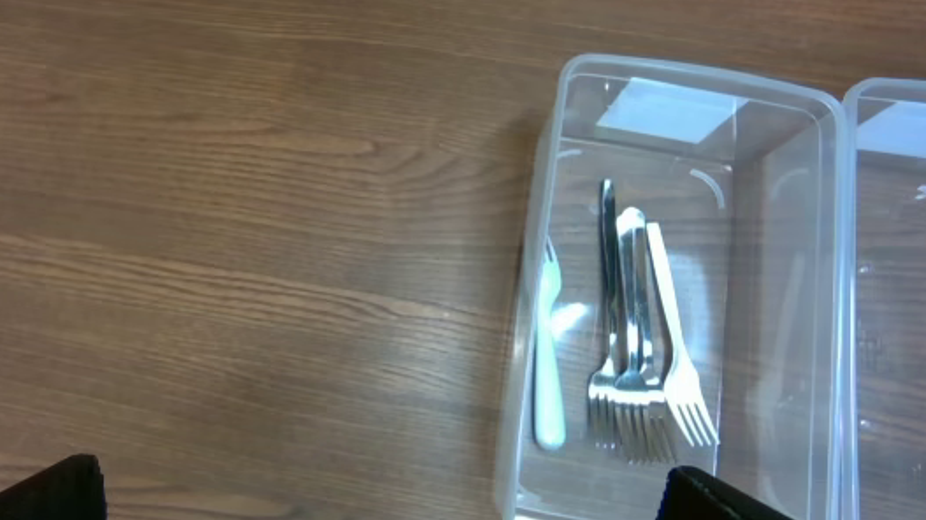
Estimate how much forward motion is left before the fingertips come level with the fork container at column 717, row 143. About 36.5 cm.
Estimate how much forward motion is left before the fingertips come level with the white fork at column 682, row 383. About 27.2 cm.
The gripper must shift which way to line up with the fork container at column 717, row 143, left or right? Right.
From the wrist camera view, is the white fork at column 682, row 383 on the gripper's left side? No.
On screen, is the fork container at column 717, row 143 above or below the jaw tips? Above.
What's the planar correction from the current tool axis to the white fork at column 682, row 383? 21.8 cm to the right, 17.8 cm down.
